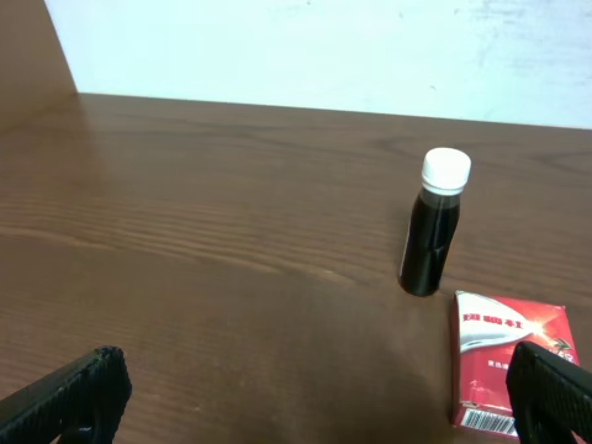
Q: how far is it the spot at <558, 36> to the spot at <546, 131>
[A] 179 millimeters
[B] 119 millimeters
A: [B]
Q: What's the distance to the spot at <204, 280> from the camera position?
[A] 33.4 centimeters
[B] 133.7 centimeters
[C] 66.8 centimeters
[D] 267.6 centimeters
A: [A]
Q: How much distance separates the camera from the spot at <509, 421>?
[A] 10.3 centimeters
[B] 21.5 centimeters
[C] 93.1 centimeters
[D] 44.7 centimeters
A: [B]
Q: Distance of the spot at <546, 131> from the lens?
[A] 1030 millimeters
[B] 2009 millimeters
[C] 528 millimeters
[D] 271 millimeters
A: [C]
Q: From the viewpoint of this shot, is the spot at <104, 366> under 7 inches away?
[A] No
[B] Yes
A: [B]
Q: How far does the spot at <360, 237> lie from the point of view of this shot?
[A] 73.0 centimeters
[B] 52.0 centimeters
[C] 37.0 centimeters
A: [C]
